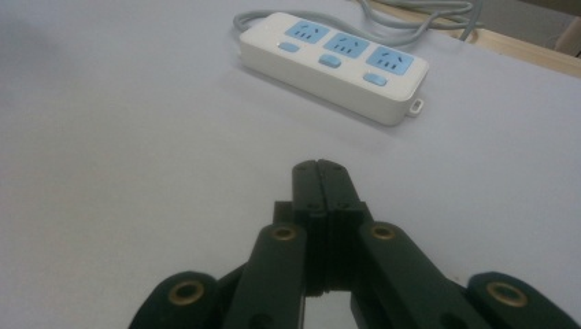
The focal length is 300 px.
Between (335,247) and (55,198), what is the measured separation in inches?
8.19

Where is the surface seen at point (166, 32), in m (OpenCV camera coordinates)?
(-0.139, -0.149, 0.334)

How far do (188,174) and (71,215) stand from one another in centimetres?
7.6

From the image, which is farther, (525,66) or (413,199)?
(525,66)

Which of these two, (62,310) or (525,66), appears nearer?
(62,310)

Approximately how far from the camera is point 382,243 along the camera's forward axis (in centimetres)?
6.7

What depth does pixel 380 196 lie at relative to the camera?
0.207 metres

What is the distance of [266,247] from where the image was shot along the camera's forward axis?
65 mm

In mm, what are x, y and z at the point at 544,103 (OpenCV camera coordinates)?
(240, -57, 278)

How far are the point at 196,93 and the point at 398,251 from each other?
24.6 centimetres

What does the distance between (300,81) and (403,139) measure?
10.2 centimetres

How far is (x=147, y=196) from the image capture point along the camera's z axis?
0.661 ft

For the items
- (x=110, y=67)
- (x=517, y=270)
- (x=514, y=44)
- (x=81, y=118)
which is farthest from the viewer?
(x=514, y=44)

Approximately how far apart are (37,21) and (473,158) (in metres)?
0.471

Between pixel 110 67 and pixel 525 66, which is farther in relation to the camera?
pixel 525 66

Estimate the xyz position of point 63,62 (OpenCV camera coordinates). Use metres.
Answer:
(-0.223, -0.101, 0.292)

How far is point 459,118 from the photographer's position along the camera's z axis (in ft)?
0.858

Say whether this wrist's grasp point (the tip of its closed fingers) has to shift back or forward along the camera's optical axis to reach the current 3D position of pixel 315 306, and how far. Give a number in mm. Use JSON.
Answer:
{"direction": "forward", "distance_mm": 50}

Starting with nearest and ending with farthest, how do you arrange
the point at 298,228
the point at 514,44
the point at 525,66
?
the point at 298,228 < the point at 525,66 < the point at 514,44

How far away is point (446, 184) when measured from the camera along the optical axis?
21.6 centimetres

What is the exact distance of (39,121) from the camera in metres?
0.242

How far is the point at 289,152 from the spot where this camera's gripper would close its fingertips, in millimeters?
118

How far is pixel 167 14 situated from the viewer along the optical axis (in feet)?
1.176

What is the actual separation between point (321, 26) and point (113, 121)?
0.209 metres

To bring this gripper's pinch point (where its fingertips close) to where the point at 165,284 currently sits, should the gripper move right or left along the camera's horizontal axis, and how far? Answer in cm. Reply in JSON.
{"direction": "left", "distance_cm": 3.3}

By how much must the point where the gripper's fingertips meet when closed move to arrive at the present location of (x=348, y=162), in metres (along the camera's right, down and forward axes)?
(0.036, -0.008, 0.113)

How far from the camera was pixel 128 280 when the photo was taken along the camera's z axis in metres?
0.167
